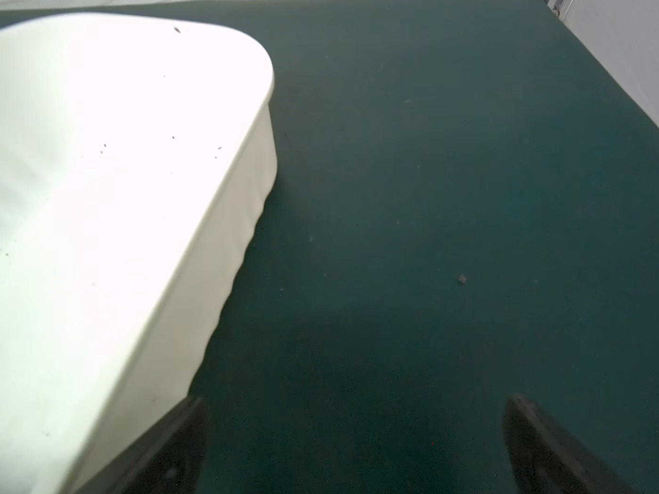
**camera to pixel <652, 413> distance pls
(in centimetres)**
About 13.5 centimetres from the camera.

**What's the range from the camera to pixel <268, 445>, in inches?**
The depth is 5.3 inches.

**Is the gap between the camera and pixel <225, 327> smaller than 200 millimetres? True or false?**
True

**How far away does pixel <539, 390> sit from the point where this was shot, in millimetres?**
About 140 millimetres from the camera.

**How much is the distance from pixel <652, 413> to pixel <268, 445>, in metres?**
They're about 0.168 metres apart.

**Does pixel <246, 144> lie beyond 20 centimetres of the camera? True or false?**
False

